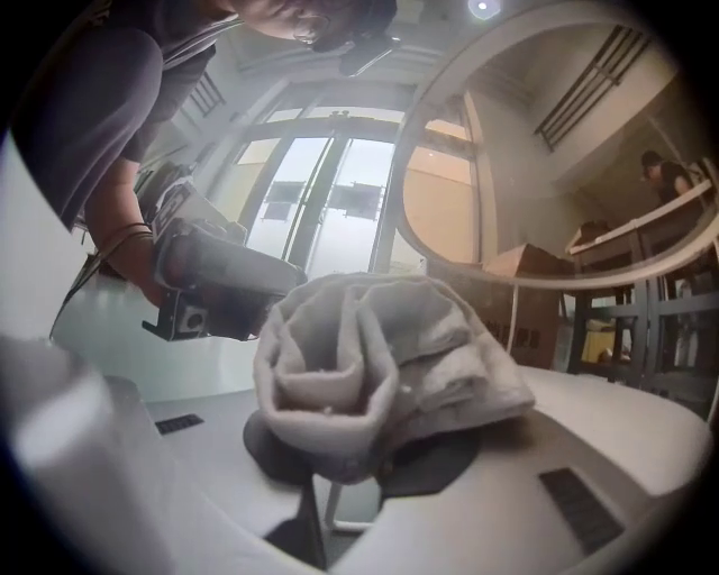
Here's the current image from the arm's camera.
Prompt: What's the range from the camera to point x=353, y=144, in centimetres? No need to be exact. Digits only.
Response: 180

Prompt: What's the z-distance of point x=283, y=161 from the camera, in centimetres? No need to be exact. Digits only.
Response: 179

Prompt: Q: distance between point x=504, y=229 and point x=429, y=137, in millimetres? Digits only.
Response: 1645

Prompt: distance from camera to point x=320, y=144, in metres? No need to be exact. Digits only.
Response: 1.81

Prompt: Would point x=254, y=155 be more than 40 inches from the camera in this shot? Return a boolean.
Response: True

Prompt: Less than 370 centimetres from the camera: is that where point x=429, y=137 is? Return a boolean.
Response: True

